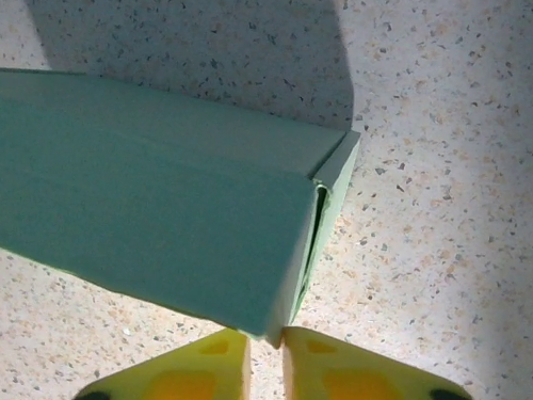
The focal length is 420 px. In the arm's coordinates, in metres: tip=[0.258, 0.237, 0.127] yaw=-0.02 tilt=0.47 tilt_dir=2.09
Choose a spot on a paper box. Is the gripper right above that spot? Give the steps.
Paper box: pixel (196, 207)
Where the gripper would land: (325, 249)
Gap right in the image ≈ -0.019 m
Gap up in the image ≈ 0.032 m
Image right, in the arm's axes = (cos(yaw), sin(yaw)) = (cos(-0.02), sin(-0.02)) = (1.000, -0.020)
Image up, in the arm's axes = (-sin(yaw), cos(yaw)) = (0.020, 1.000)
Move = gap right × image right + gap up × image up = -0.019 × (1.000, -0.020) + 0.032 × (0.020, 1.000) = (-0.018, 0.032) m
Goal = tip + move = (0.258, 0.237) + (-0.018, 0.032) = (0.240, 0.269) m
Distance to move = √((-0.018)² + 0.032²) = 0.037 m
Lined up (within 0.02 m)? 0.037 ≥ 0.02, so no
